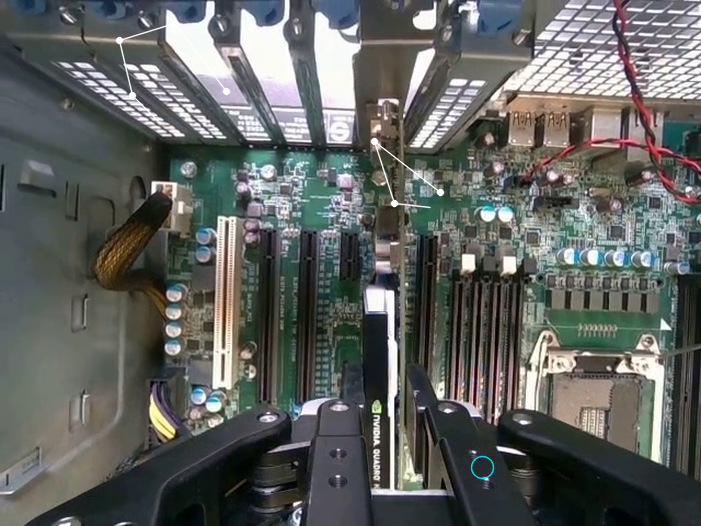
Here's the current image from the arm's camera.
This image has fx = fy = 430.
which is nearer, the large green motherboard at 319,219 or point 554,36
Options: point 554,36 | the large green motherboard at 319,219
point 554,36
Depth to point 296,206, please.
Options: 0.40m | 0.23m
0.23m
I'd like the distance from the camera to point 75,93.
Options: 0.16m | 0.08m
0.16m
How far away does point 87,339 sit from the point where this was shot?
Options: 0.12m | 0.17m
0.17m
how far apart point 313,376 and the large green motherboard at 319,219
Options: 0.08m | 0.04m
0.08m
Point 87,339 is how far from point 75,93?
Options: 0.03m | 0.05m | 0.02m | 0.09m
0.09m
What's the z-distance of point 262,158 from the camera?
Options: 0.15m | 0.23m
0.23m
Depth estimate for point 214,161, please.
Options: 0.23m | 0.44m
0.23m
